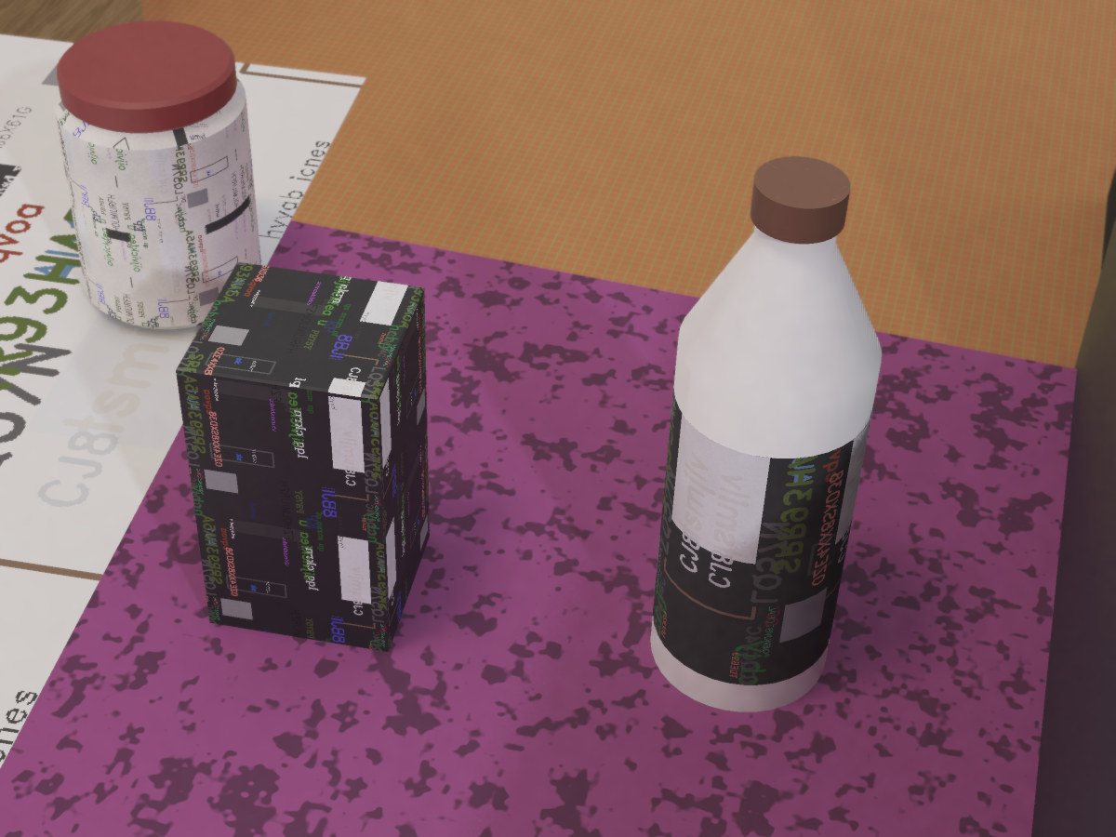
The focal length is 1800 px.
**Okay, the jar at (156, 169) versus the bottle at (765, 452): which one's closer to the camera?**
bottle

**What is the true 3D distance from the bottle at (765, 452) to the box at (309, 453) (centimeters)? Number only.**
16.0

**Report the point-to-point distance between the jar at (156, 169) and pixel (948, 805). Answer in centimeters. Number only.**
41.8

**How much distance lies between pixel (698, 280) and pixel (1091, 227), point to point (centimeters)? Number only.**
50.5

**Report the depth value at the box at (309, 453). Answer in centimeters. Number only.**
62.8

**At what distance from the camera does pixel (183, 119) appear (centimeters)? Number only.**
76.8

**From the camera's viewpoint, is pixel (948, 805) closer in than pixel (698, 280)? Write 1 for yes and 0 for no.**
1

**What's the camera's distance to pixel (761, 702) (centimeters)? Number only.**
66.7

